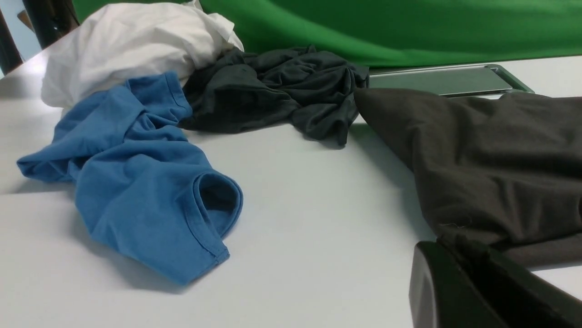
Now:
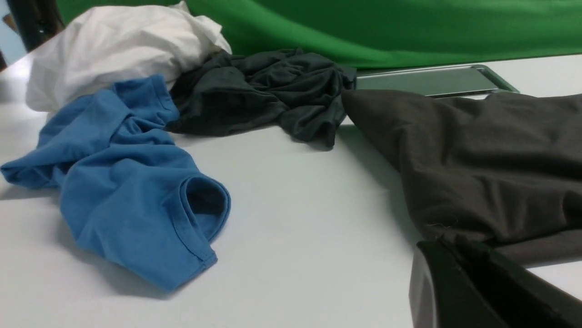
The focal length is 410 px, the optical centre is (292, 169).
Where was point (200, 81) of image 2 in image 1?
[213, 78]
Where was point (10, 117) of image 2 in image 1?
[26, 112]
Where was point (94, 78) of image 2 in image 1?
[109, 74]
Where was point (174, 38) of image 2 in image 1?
[188, 35]
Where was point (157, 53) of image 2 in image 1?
[171, 50]
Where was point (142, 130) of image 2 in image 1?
[156, 126]
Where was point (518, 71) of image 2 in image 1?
[533, 71]
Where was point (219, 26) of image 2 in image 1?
[232, 24]
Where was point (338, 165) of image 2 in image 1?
[350, 163]
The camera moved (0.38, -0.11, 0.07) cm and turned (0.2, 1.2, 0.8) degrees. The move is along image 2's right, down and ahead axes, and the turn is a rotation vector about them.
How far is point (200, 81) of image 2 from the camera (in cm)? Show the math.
Match in image 1: (213, 78)
Lens distortion: small
Without the rotation = (213, 78) rotated by (-0.2, -1.2, -0.8) degrees = (203, 80)
Disparity in x = 203 - 200 = 3 px, too small to triangulate
Depth by eye ≈ 48.7 cm
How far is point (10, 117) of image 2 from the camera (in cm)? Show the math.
Match in image 1: (26, 112)
Lens distortion: small
Without the rotation = (26, 112) rotated by (-0.2, -1.2, -0.8) degrees = (13, 116)
Disparity in x = 13 - 10 = 3 px, too small to triangulate
Depth by eye ≈ 60.2 cm
